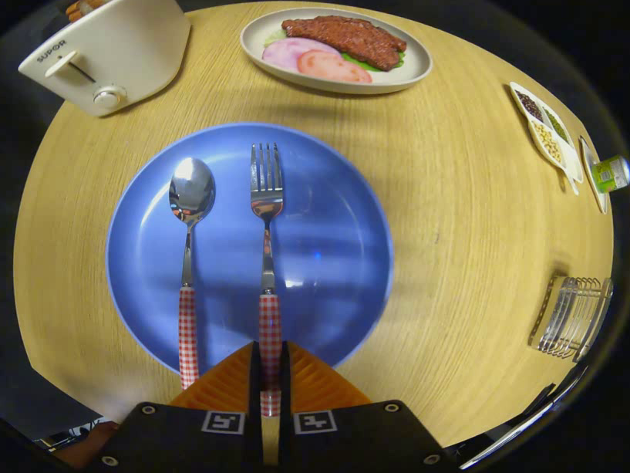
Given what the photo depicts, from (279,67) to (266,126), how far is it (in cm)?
7.5

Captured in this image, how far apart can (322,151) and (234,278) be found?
0.11m

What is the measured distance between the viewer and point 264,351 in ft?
0.41

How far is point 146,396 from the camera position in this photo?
0.518 feet

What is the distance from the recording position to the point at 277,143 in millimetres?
163

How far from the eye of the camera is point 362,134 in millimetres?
185

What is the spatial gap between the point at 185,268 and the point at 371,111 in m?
0.20

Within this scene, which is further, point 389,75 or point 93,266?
point 389,75

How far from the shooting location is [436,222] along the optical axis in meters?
0.18

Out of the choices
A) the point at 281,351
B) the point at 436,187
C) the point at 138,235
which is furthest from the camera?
the point at 436,187

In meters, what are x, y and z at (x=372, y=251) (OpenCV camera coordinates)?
(0.037, 0.011, 0.158)

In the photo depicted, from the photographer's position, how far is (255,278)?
166mm

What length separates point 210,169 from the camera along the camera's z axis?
0.553 feet

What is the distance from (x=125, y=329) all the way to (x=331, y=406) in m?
0.20

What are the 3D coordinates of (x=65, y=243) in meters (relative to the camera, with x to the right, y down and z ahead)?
(-0.255, 0.006, 0.167)

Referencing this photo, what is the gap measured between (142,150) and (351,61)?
0.22 metres

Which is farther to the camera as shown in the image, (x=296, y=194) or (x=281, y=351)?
(x=296, y=194)

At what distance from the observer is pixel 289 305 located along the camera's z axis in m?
0.17

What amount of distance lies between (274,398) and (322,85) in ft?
0.81

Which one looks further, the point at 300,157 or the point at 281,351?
the point at 300,157

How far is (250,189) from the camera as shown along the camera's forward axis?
0.17 metres

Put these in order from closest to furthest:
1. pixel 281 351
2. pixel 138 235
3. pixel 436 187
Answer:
pixel 281 351
pixel 138 235
pixel 436 187

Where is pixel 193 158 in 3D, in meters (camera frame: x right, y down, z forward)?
(-0.086, -0.066, 0.160)
